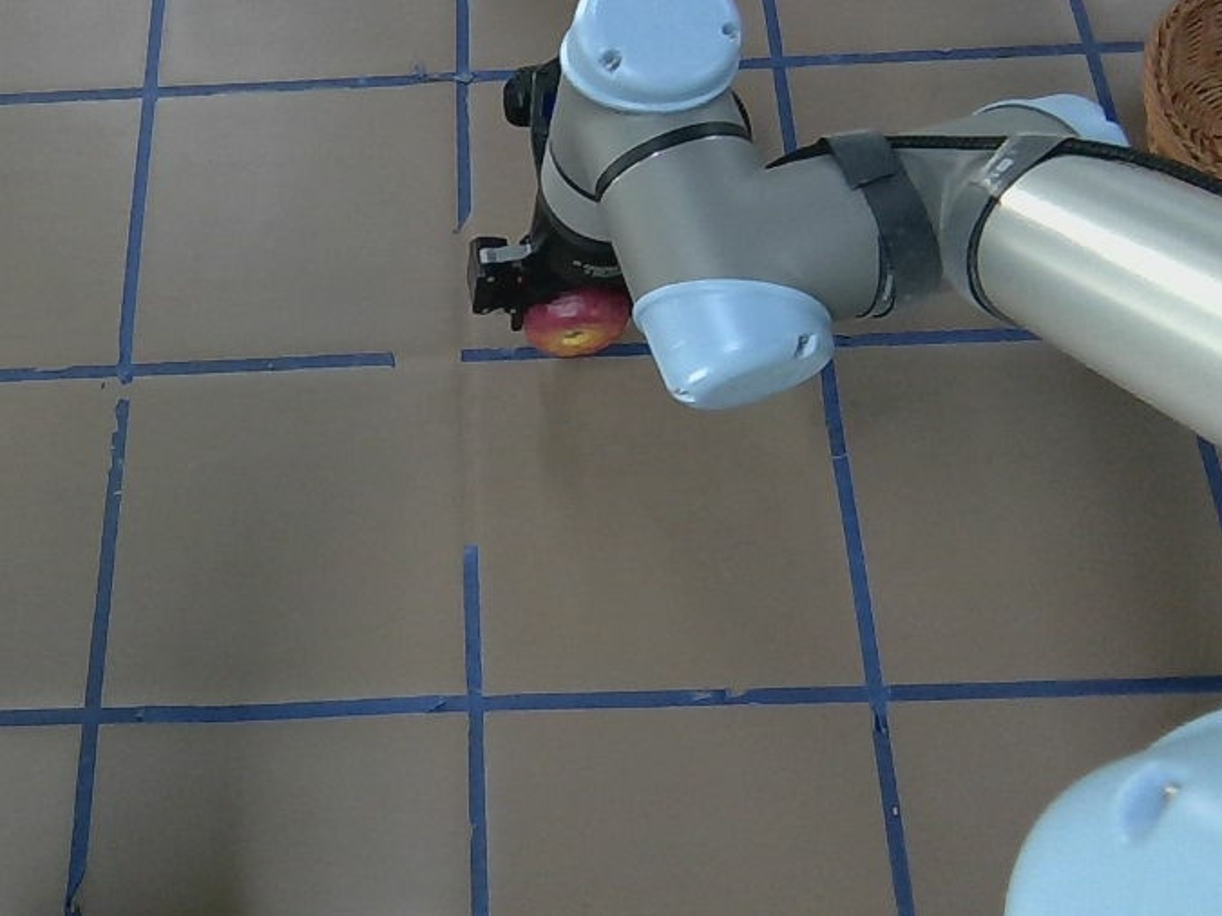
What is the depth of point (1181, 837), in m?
0.203
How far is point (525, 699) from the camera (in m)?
0.782
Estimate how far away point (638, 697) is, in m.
0.780
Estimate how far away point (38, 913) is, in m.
0.747
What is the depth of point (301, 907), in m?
0.742
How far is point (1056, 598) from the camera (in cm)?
79.6
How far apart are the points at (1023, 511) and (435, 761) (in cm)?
41.0
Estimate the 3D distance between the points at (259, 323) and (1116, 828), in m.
0.737
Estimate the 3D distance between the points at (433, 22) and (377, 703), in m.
0.531
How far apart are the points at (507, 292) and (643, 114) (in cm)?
25.6
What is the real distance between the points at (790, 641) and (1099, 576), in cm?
20.1
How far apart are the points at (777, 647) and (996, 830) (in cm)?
15.8
